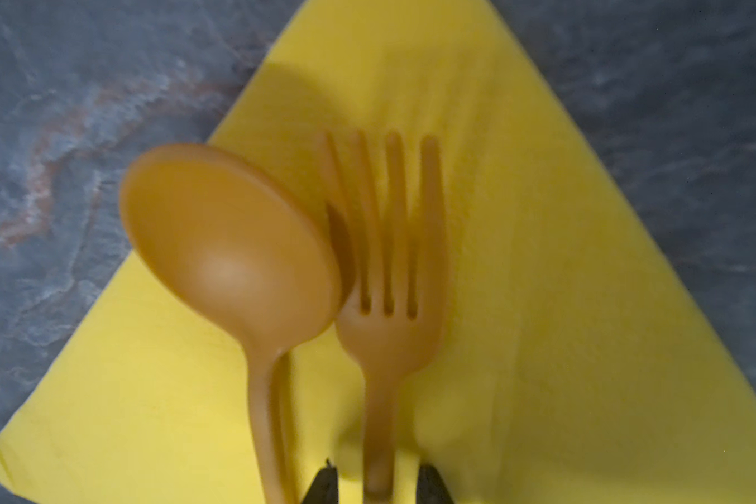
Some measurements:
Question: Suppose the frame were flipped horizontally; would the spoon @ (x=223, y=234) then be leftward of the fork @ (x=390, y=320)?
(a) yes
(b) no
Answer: (b)

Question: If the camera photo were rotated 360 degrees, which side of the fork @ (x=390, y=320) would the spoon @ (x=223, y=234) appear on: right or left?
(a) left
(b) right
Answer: (a)

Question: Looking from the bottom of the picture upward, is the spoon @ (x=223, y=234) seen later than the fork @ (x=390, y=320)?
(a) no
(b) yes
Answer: (b)

